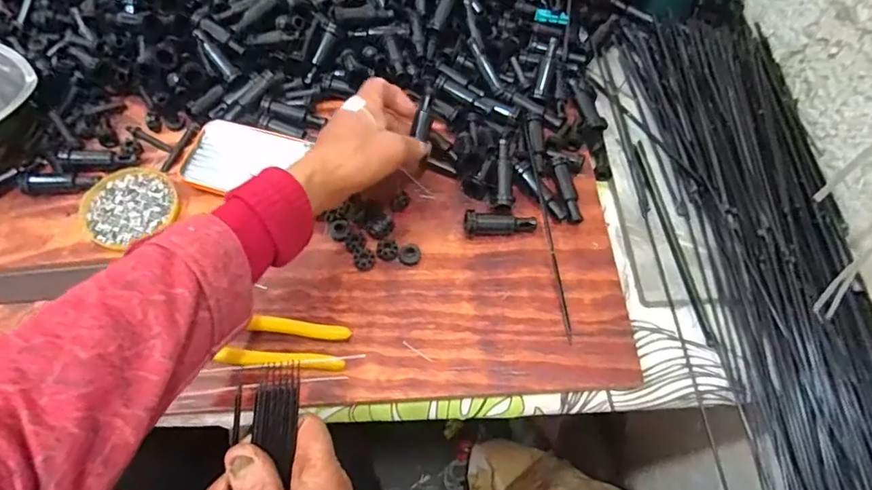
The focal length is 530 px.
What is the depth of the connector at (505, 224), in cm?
48.8
